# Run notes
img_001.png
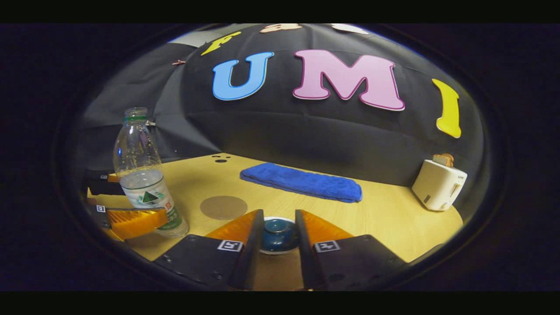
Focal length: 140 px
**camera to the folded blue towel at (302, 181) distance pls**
It's about 384 millimeters away.

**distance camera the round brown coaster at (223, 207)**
257 millimeters from the camera.

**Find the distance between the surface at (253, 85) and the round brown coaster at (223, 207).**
504 millimeters

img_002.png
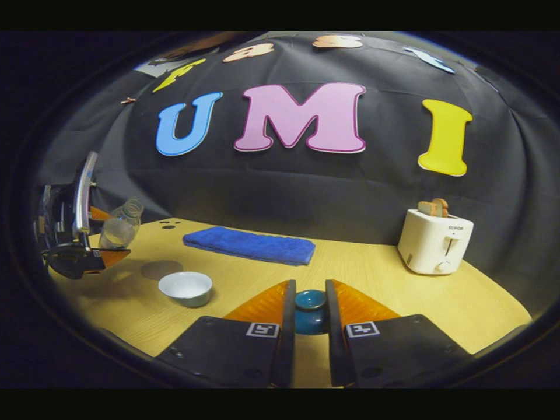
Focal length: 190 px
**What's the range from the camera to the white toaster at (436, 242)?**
251 millimeters.

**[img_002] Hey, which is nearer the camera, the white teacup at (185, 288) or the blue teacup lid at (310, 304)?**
I'd say the blue teacup lid.

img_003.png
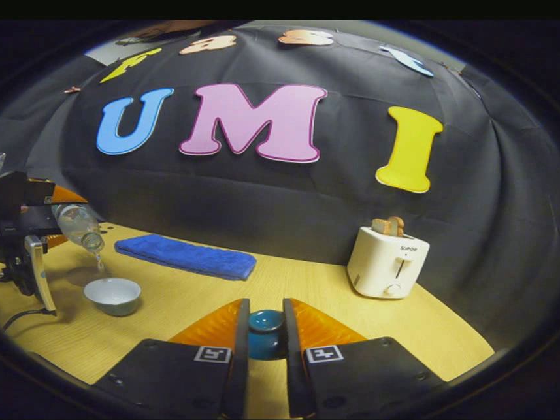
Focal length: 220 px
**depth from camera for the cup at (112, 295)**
I'd estimate 202 millimeters.

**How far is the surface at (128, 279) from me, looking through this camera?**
I'd say 294 millimeters.

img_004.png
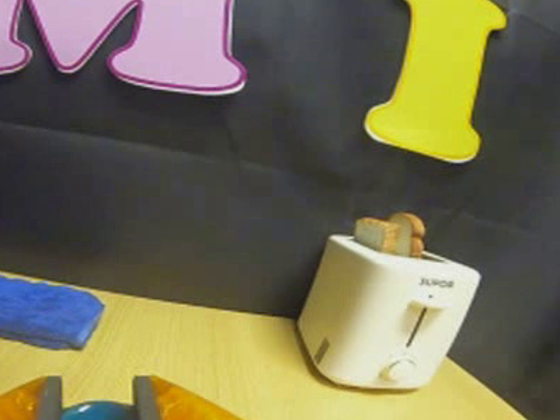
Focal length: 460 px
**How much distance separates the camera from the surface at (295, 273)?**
Close to 549 millimeters.

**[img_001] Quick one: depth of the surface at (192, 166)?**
I'd estimate 482 millimeters.

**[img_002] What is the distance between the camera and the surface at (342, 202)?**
482 millimeters or so.

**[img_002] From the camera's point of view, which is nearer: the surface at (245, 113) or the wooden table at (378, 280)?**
Going with the wooden table at (378, 280).

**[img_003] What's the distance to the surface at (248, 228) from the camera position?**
I'd say 546 millimeters.

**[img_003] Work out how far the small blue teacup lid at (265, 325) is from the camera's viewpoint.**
Around 104 millimeters.

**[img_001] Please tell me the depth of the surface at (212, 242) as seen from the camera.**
Approximately 65 millimeters.

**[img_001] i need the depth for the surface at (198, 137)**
Estimated at 678 millimeters.

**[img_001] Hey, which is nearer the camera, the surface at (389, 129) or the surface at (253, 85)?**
The surface at (389, 129) is closer to the camera.

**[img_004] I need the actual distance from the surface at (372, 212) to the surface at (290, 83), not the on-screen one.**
Just about 194 millimeters.

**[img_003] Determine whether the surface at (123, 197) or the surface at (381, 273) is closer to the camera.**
The surface at (381, 273) is nearer the lens.

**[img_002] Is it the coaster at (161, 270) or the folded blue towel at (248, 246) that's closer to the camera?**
the coaster

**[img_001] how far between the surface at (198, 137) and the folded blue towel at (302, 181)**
Somewhere around 638 millimeters.

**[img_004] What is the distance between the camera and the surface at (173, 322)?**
475 millimeters from the camera.

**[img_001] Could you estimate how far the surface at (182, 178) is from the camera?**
Estimated at 363 millimeters.

